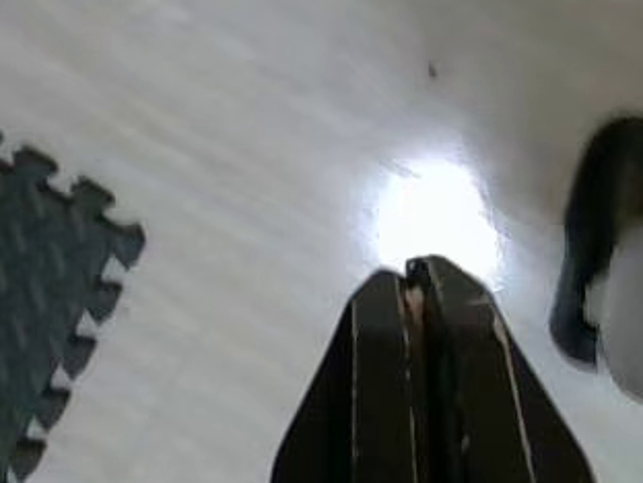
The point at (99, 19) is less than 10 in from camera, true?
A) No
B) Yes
A
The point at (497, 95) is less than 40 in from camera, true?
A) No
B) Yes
B
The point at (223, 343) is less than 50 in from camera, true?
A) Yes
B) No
A
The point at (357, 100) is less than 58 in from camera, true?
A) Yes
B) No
A
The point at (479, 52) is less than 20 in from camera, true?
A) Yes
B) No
B
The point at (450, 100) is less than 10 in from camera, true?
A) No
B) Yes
A
